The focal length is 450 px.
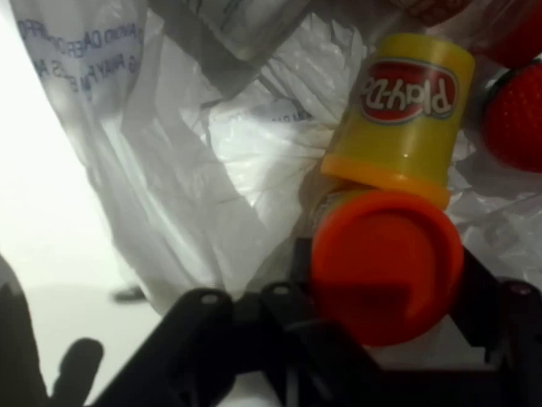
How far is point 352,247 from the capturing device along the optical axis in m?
0.146

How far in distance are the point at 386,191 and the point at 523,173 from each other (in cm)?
8.6

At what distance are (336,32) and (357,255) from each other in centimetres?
9.5

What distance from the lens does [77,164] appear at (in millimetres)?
202

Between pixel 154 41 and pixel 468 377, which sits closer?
pixel 468 377

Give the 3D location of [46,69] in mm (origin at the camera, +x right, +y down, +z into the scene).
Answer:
(-70, -42, 145)

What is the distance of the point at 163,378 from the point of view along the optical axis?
0.091 meters

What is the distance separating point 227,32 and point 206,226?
7.4 centimetres

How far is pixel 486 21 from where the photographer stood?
159mm

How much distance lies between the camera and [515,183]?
0.627ft

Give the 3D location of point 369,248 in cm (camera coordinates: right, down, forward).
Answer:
(3.2, 1.5, 14.6)

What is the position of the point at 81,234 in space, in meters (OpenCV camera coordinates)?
(-0.085, 0.014, 0.209)

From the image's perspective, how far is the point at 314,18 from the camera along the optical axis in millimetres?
183

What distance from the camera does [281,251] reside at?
20.1cm

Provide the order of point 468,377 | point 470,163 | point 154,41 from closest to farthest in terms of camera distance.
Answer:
point 468,377 < point 154,41 < point 470,163

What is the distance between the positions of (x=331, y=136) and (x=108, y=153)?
0.089 metres

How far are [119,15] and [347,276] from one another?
11.6 centimetres

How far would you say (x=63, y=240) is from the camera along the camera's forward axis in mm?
209

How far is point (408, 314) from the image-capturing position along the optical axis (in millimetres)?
147

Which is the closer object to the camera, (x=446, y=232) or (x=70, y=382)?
(x=446, y=232)

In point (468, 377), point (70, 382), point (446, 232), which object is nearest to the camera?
point (468, 377)

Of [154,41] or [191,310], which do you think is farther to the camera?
[154,41]

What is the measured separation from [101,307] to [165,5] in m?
0.137
